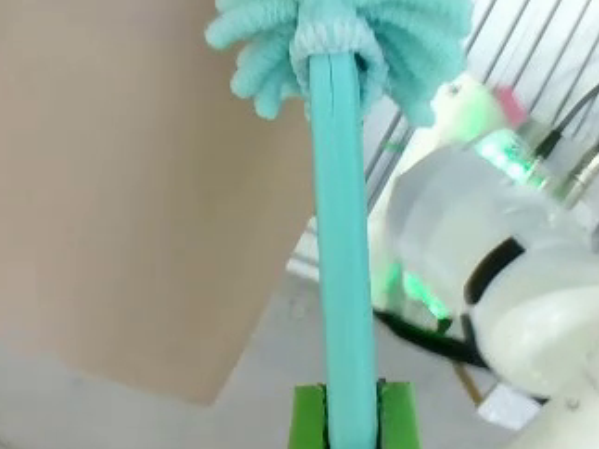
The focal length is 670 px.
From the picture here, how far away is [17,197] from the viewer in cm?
44.1

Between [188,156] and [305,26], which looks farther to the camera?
[188,156]

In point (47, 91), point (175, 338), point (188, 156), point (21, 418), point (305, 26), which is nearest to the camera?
point (305, 26)

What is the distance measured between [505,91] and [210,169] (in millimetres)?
307

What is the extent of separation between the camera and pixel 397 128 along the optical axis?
2.007 ft

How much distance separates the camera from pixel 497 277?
0.45m

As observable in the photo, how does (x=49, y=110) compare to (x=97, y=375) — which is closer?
(x=49, y=110)

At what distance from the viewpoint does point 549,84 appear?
615 millimetres

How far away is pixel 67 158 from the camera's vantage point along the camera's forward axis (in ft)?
1.43

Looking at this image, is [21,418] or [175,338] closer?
[175,338]

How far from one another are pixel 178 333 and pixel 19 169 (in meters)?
0.17

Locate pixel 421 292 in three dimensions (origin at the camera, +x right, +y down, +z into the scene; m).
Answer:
(0.119, 0.066, 0.647)

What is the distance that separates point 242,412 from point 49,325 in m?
1.18

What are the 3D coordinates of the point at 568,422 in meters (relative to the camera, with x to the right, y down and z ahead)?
(0.146, 0.107, 0.337)

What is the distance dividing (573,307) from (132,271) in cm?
30.4

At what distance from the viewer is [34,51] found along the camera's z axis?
0.40 metres

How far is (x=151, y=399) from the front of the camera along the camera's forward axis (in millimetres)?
1547

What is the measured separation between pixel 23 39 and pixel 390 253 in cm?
38.9

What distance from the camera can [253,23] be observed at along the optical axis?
0.13 meters

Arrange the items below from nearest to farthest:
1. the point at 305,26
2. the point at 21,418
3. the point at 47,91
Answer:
the point at 305,26 → the point at 47,91 → the point at 21,418

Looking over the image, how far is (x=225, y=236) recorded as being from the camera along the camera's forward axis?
478 mm

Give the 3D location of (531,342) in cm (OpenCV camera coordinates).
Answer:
(15.1, 7.7, 41.9)
